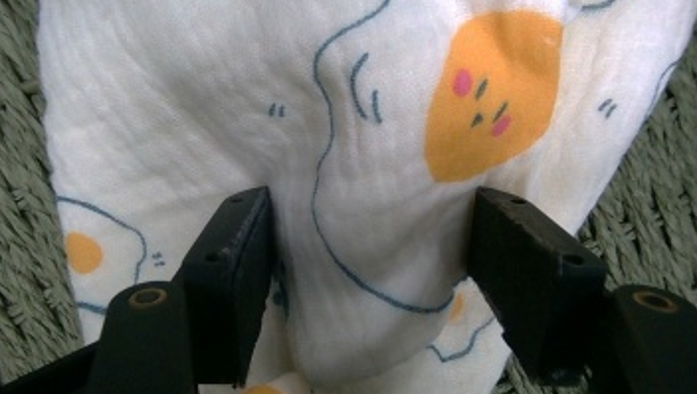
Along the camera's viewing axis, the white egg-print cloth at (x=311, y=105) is 9 cm out.
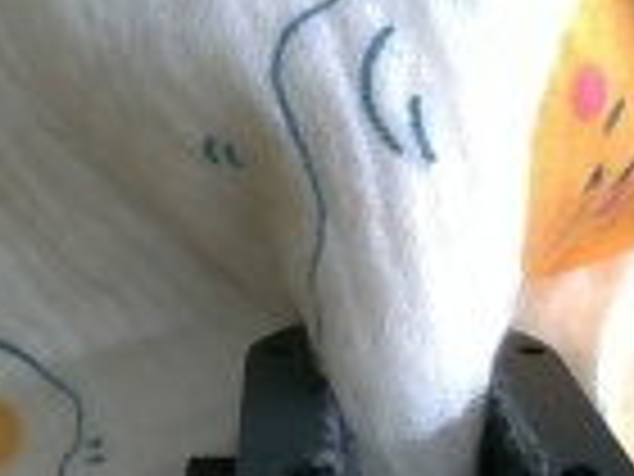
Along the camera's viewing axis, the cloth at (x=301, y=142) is 9 cm out.
